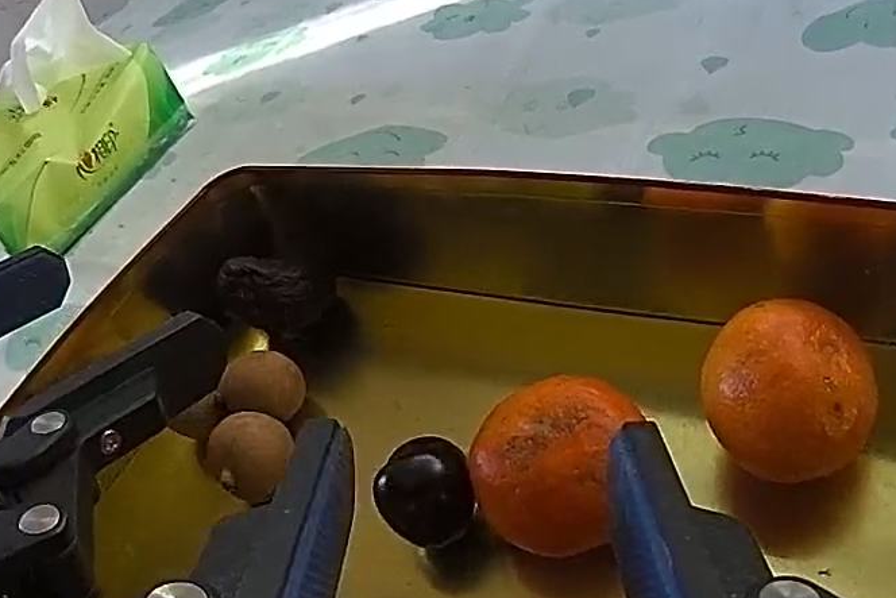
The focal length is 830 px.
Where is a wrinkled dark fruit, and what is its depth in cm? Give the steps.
Position in the image: (265, 292)
Opposite edges: (217, 279), (326, 310)
Apparent size = sqrt((326 - 217)^2 + (310 - 279)^2) = 113 px
Real size: about 3.7 cm
Distance from the camera = focal length * real size / apparent size = 830 * 3.7 / 113 = 27.2 cm
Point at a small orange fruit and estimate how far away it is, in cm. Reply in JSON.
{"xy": [790, 377], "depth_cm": 16.4}
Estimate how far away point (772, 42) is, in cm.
33.3
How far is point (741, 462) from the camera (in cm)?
17.5
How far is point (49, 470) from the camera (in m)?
0.128
